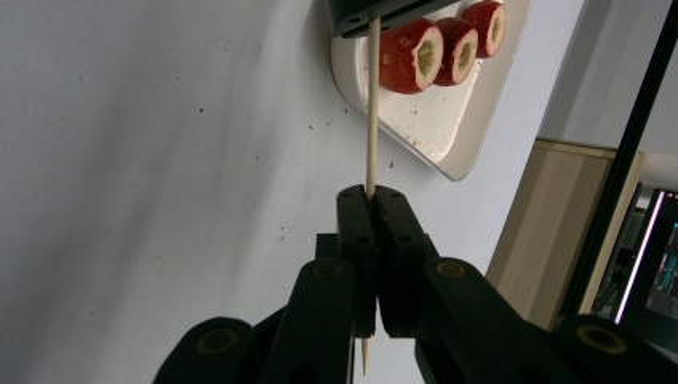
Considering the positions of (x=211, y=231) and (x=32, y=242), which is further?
(x=211, y=231)

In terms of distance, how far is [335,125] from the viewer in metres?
0.14

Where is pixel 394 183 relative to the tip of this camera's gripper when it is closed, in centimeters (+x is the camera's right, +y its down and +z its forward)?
(2.3, -1.4, 8.2)

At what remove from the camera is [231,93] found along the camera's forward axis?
0.346ft

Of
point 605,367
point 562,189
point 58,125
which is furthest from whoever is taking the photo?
point 562,189

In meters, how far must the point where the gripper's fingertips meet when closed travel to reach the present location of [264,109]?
0.05

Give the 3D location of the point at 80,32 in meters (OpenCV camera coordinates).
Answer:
(-0.056, -0.035, 0.075)

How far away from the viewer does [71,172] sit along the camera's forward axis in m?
0.08

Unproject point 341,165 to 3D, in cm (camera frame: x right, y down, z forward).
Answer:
(0.2, -1.2, 15.5)

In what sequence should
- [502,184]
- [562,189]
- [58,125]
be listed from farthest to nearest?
[562,189] > [502,184] > [58,125]

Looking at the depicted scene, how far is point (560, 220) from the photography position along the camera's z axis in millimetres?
1160

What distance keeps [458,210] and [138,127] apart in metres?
0.25

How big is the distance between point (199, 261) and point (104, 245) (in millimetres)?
29

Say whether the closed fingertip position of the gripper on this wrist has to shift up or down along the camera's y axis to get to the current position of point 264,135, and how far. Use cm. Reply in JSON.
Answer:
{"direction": "up", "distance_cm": 2.8}

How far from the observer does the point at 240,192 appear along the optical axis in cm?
11.8

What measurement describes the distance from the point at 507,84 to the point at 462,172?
12.5 cm

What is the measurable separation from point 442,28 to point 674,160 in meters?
1.41

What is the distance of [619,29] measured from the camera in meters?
1.28

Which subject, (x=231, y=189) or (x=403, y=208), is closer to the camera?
(x=403, y=208)

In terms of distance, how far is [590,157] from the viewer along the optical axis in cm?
116.6

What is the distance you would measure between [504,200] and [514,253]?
930 millimetres

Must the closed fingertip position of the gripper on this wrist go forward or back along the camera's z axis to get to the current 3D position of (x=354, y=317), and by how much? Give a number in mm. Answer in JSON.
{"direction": "back", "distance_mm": 48}

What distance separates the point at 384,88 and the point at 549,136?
1.38m

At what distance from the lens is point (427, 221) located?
244mm

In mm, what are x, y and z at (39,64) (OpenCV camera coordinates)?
(-62, -26, 71)

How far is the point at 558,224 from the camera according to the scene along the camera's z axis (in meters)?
1.16

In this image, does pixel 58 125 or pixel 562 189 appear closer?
pixel 58 125
